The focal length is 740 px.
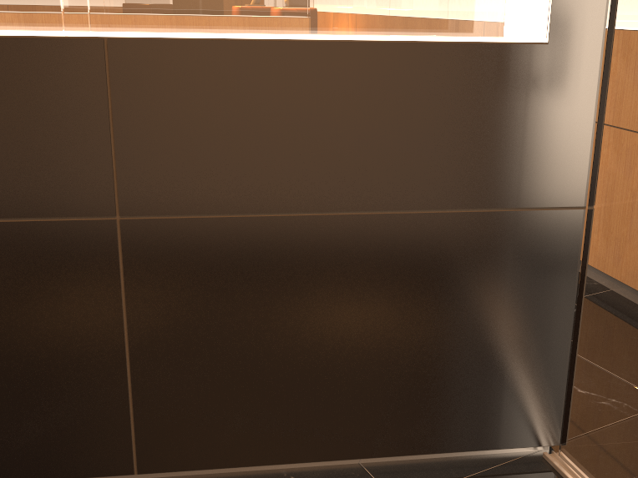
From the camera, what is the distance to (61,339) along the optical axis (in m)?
2.31

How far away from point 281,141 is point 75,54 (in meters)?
0.61

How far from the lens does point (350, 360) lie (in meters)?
2.44

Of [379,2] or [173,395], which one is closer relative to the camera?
[379,2]

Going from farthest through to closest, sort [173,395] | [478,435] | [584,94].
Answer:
[478,435], [173,395], [584,94]

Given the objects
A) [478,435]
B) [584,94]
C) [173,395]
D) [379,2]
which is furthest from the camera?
[478,435]

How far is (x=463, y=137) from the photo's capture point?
2.24m

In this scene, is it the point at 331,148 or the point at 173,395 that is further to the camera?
the point at 173,395

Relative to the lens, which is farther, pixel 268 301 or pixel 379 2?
pixel 268 301

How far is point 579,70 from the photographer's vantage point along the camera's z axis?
7.27 ft

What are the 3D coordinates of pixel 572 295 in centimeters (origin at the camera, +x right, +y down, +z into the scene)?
(85, 19, 245)

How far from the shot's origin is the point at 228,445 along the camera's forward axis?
8.16 feet

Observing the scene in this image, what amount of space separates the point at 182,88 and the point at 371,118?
555mm

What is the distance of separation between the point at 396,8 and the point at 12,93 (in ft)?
3.62

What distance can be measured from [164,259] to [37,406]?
63 centimetres

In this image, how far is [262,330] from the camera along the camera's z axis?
7.78 feet

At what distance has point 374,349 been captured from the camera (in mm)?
2435

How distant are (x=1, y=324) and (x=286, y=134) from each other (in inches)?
40.5

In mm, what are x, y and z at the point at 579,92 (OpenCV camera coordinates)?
(804, -453, 2237)

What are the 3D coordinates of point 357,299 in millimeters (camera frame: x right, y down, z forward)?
(125, 195, 2374)

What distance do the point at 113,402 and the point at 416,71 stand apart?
4.59ft

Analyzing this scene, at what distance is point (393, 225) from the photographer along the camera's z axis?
2.31 metres

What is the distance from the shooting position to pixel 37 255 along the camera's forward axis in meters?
2.22
